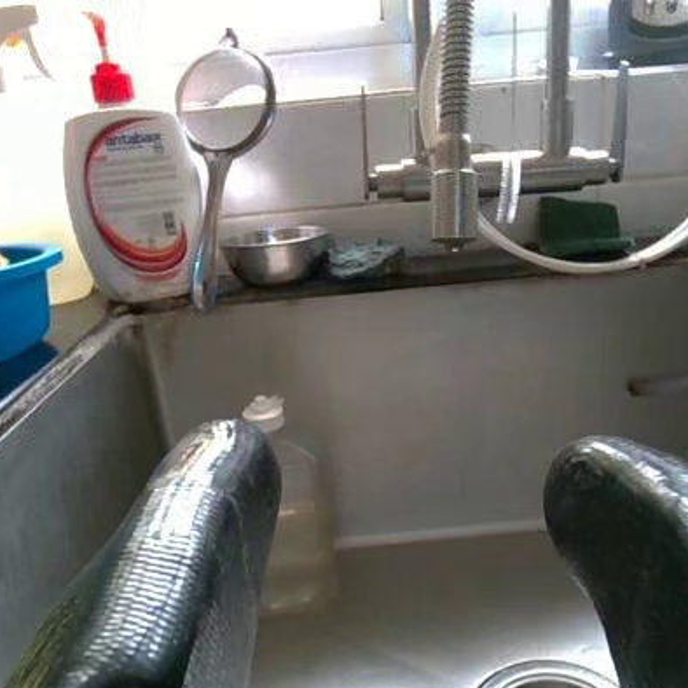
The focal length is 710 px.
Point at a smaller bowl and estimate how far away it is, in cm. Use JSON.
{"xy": [287, 254], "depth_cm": 51.7}
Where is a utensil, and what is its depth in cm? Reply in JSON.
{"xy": [227, 77], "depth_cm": 51.8}
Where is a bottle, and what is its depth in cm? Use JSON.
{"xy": [302, 580], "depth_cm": 53.3}
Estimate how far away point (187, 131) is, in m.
0.520
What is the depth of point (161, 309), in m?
0.525
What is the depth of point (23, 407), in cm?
35.3
